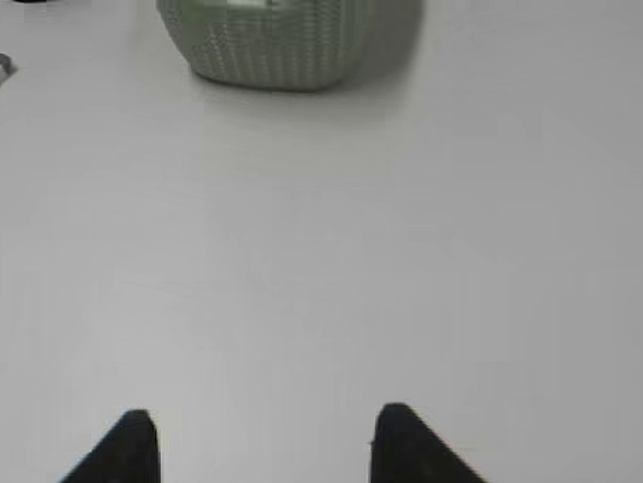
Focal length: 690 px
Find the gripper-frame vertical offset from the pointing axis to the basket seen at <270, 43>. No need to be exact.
up by 2 in
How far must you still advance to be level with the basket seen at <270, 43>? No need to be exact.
14 in
